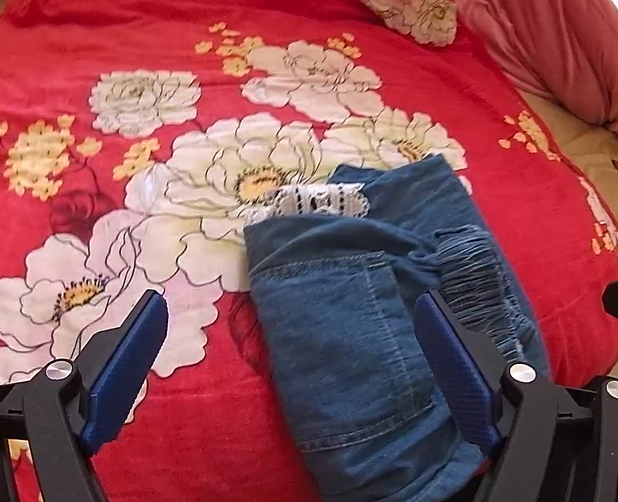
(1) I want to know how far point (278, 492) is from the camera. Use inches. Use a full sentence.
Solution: The distance from the camera to point (278, 492) is 6.7 inches.
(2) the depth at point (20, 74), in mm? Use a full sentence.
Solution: The depth of point (20, 74) is 275 millimeters.
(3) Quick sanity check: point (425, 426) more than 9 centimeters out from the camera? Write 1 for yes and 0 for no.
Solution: 1
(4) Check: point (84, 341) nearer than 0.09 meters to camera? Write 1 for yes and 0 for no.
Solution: 0
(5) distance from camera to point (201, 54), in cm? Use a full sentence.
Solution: The camera sees point (201, 54) at a depth of 36.4 centimeters.
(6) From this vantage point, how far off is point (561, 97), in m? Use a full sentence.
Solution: From the viewpoint of this photo, point (561, 97) is 0.535 meters away.
